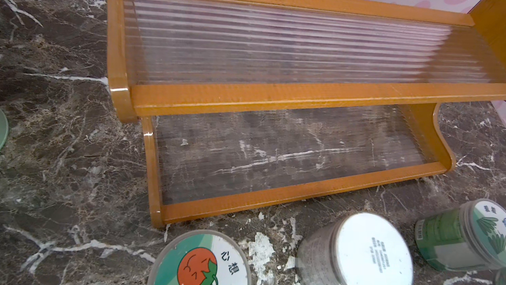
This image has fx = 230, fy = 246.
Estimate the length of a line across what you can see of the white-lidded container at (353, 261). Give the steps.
Actual span ~ 12.2 cm
Opposite edges: (298, 273), (409, 252)
Span in the image = sqrt((409 - 298)**2 + (273 - 252)**2) = 113 px
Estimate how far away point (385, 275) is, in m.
0.214
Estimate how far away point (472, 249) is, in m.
0.287
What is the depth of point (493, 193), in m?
0.446
